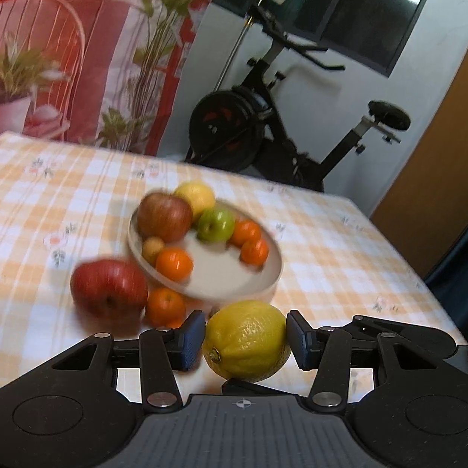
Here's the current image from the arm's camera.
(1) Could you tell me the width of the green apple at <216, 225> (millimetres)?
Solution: 46 mm wide.
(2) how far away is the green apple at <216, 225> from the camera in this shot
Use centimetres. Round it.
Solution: It's about 34 cm away.
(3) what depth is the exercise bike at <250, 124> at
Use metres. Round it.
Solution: 1.30 m from the camera.
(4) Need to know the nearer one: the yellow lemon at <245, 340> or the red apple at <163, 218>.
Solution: The yellow lemon, it seems.
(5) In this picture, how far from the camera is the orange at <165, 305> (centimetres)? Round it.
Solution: Around 24 cm.
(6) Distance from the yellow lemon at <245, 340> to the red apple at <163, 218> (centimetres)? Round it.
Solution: It's about 19 cm.
